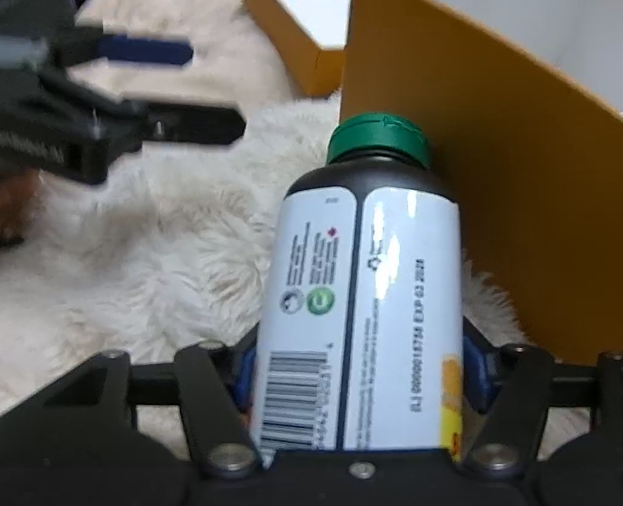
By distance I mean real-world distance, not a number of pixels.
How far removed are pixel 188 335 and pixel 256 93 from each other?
25.0 cm

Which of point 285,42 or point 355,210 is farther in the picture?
point 285,42

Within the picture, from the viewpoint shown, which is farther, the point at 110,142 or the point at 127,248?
the point at 127,248

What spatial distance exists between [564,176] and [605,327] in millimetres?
52

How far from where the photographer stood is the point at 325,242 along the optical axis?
0.323 ft

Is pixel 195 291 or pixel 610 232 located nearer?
pixel 610 232

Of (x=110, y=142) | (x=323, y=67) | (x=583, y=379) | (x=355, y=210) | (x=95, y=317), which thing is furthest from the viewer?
(x=323, y=67)

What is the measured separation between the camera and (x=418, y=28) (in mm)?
130

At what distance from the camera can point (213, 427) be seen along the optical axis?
0.066 m

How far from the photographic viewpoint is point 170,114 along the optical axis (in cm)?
15.9

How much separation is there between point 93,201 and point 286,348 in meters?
0.165

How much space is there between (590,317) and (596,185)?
0.155 ft

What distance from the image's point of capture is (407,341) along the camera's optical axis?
0.085m

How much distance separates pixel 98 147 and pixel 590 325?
0.171m

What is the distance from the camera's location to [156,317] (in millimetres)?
163

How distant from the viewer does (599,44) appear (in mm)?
245

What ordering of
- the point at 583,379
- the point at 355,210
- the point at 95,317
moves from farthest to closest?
1. the point at 95,317
2. the point at 355,210
3. the point at 583,379

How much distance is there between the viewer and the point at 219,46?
397 millimetres

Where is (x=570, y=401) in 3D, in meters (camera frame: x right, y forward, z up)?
(0.053, 0.078, -0.033)

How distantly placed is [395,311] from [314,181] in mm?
41

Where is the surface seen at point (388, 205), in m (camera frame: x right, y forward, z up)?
(0.017, 0.100, 0.011)

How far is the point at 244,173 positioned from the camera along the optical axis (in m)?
0.214

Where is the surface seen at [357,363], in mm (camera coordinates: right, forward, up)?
(8, 83, -21)
